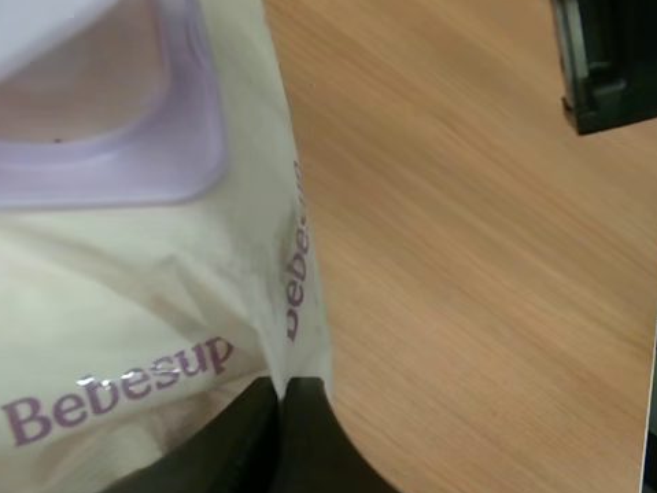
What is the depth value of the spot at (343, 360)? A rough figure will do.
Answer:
About 20 centimeters from the camera.
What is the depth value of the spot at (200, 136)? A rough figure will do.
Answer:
About 12 centimeters from the camera.
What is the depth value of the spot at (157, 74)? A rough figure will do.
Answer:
About 13 centimeters from the camera.
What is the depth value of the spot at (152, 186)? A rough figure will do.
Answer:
About 12 centimeters from the camera.
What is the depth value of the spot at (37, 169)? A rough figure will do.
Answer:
About 11 centimeters from the camera.
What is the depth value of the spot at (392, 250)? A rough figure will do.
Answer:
About 24 centimeters from the camera.
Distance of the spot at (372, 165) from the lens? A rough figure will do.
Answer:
Maybe 27 centimeters.
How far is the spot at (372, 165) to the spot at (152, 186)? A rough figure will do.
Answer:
Roughly 16 centimeters in a straight line.
